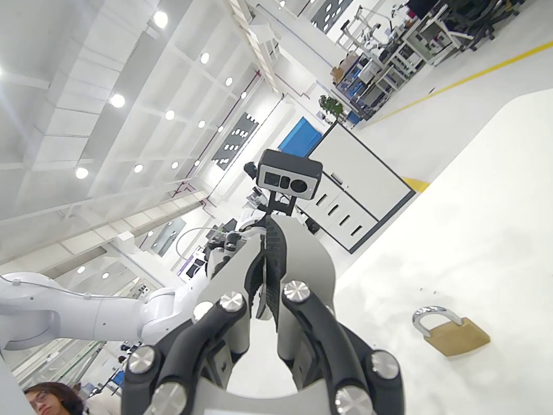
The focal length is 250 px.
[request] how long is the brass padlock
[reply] Around 0.061m
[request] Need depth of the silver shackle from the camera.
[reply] Around 0.220m
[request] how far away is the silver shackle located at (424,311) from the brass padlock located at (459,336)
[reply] Around 0.038m
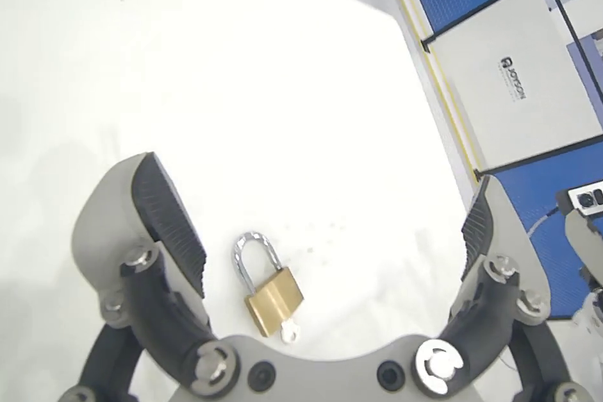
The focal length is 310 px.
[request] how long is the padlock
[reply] Around 0.101m
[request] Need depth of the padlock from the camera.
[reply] Around 0.234m
